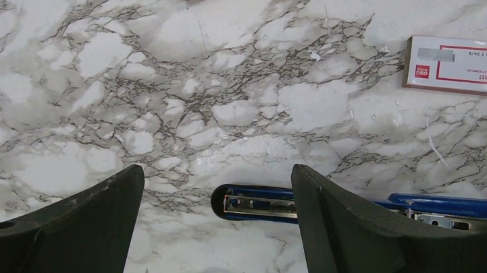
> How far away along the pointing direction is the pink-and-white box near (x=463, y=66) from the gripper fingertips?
The pink-and-white box near (x=463, y=66) is 95 millimeters ahead.
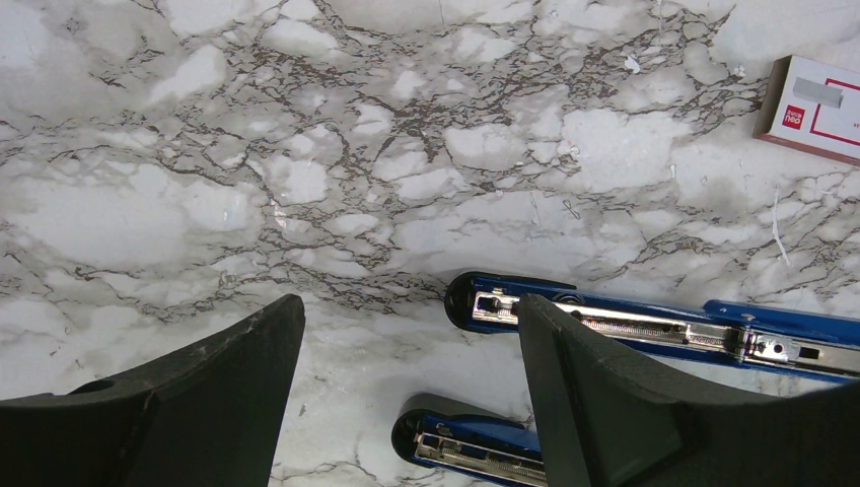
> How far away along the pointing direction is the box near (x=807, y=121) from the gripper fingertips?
The box near (x=807, y=121) is 101 millimeters ahead.
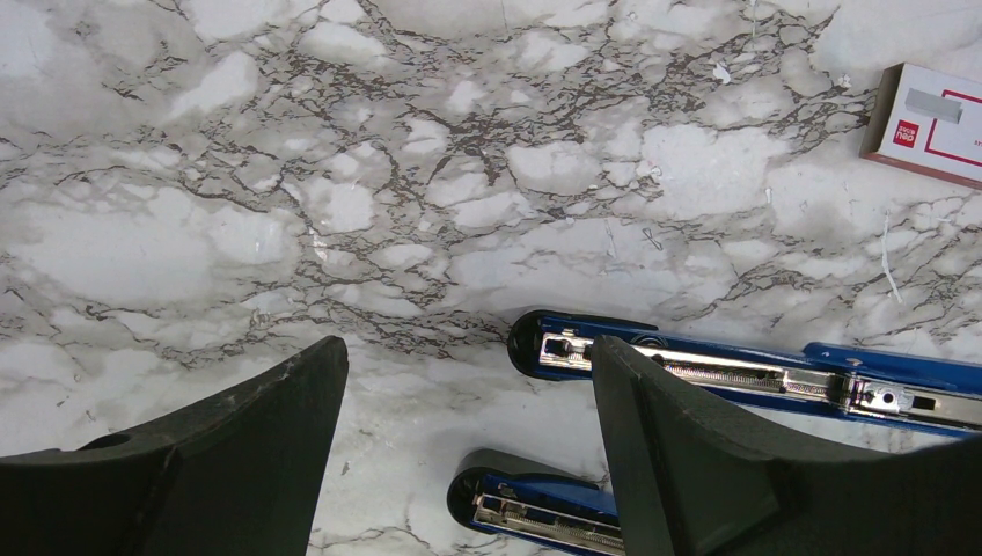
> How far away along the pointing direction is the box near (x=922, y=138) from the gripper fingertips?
The box near (x=922, y=138) is 101 millimeters ahead.
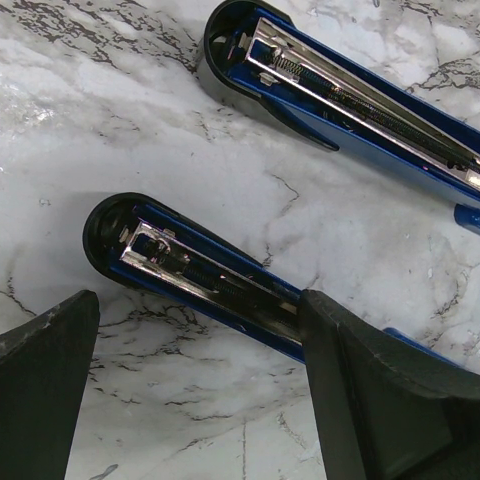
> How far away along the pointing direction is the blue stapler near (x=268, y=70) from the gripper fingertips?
The blue stapler near (x=268, y=70) is 42 millimeters ahead.
